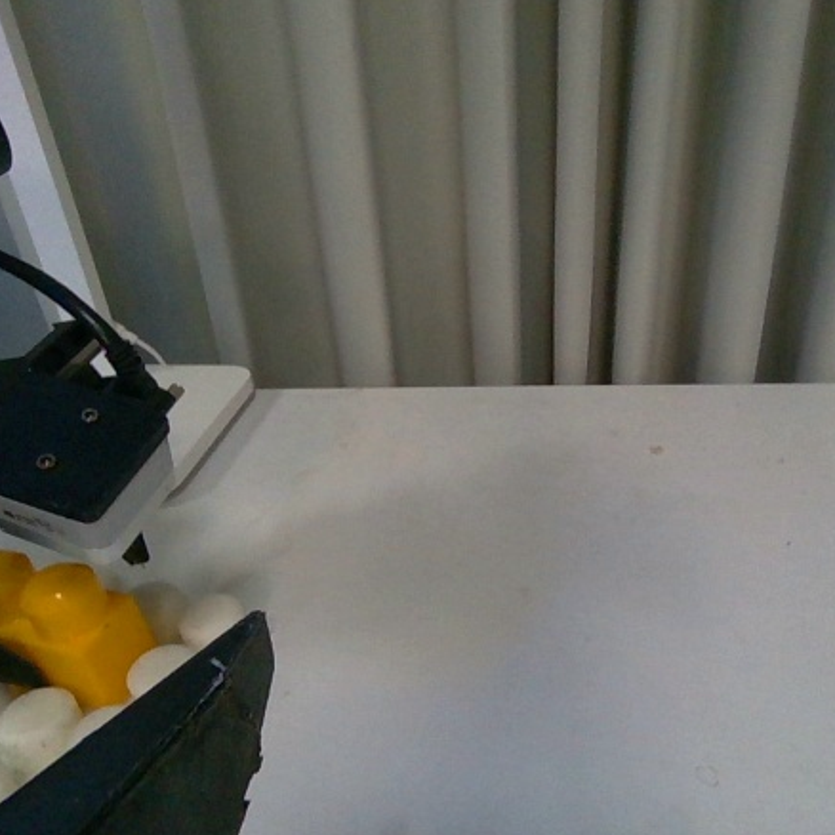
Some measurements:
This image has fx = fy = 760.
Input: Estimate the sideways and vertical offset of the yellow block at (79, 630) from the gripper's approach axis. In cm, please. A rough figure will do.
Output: Shift 15 centimetres left and 11 centimetres down.
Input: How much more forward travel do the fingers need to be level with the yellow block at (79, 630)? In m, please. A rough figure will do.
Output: Still 0.12 metres.
